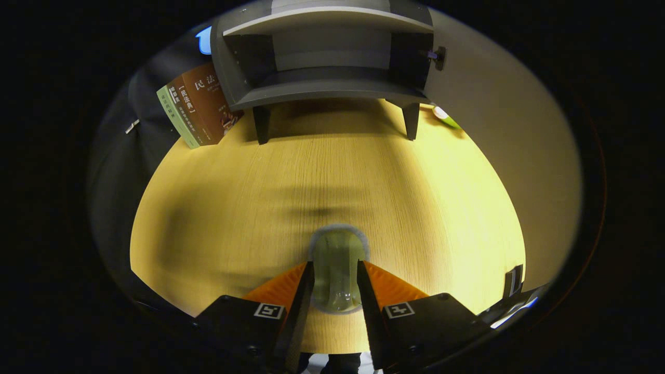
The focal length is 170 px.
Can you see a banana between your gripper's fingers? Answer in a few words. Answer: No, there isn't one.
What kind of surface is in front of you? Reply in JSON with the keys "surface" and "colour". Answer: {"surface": "wood-grain tabletop", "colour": "light yellowish brown"}
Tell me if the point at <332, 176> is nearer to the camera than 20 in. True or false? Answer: true
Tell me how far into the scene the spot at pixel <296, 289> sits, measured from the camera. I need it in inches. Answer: about 3.9 in
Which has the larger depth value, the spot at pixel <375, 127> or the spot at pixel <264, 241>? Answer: the spot at pixel <375, 127>
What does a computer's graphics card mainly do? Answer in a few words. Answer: Renders images for display
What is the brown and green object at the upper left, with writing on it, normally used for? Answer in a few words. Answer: Reading
